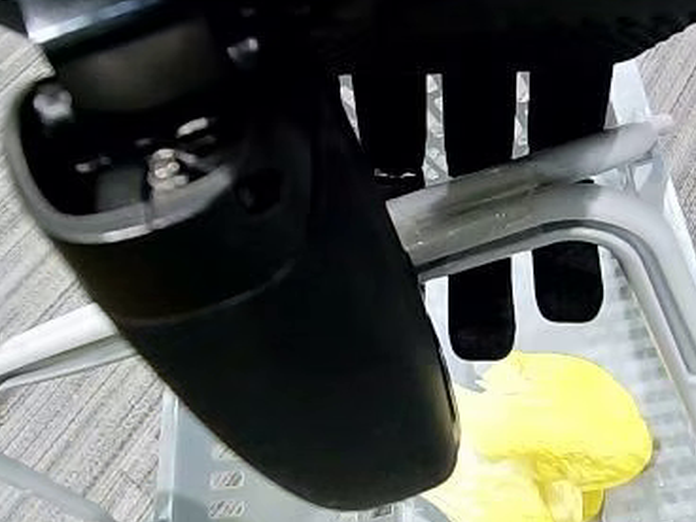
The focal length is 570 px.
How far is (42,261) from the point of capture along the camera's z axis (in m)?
1.172

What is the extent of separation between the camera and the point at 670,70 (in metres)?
0.839

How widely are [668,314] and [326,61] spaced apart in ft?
0.303

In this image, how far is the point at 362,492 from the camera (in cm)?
8.6

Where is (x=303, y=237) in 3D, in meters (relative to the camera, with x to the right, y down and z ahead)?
(-0.005, -0.003, 0.062)

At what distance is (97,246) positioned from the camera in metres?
0.061

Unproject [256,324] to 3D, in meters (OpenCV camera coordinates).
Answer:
(-0.010, 0.007, 0.066)

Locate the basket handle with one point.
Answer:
(547, 201)

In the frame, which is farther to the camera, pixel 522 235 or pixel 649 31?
pixel 522 235

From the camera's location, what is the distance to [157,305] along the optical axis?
64mm

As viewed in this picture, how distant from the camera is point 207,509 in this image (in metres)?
0.290

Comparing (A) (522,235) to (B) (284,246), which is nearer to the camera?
(B) (284,246)

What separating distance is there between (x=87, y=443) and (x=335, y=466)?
35.95 inches

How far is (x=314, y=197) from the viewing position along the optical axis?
0.062 metres

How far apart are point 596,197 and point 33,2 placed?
75 mm

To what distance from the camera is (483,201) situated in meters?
0.088

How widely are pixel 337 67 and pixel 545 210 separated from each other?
4.0 centimetres

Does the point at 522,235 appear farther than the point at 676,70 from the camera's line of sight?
No
